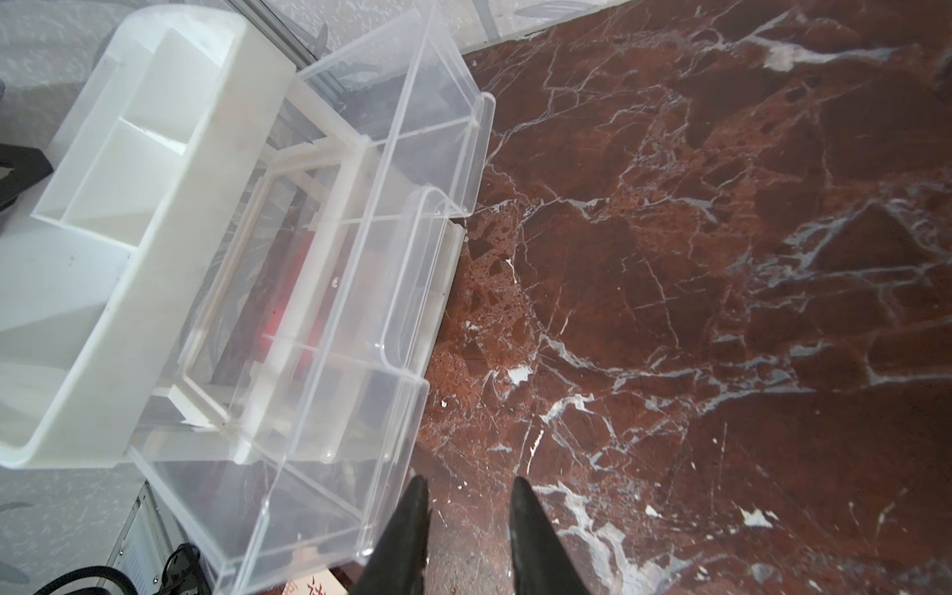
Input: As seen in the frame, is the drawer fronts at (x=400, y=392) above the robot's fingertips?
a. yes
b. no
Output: a. yes
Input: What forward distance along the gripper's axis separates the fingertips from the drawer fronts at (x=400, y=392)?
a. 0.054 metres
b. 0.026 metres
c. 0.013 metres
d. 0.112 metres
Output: a. 0.054 metres
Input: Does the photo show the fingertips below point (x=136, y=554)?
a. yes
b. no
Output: b. no
